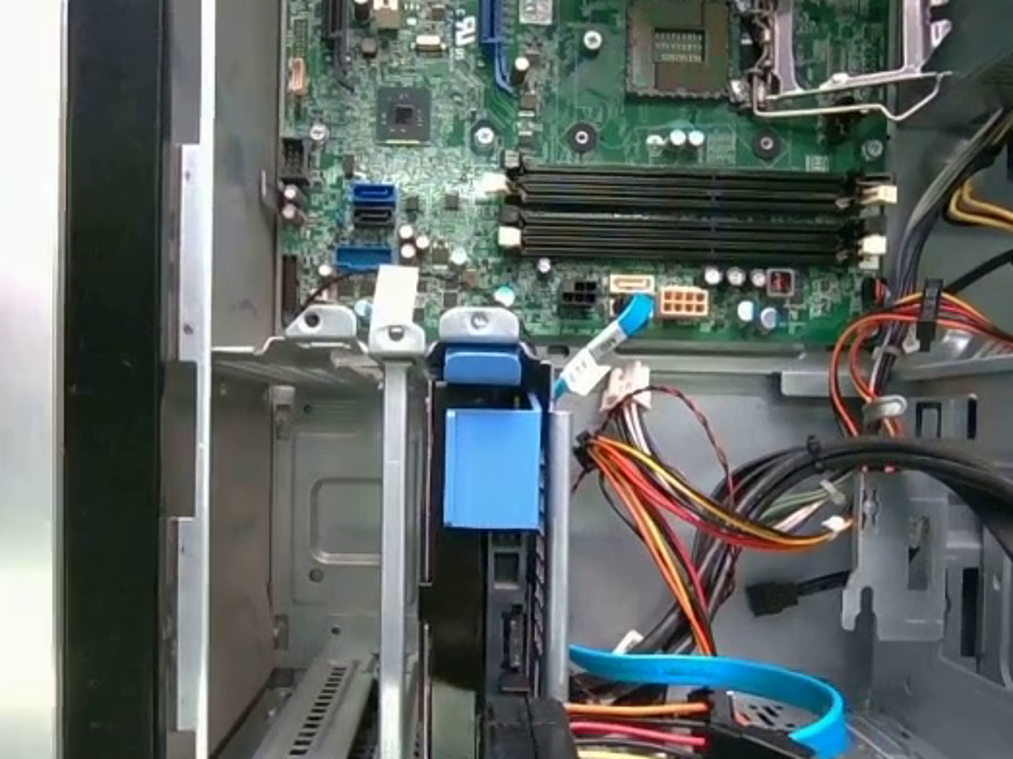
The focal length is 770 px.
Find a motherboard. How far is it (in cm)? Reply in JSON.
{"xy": [537, 136], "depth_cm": 30.8}
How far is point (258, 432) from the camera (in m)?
0.297
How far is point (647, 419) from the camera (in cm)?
32.0
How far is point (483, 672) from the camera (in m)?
0.174
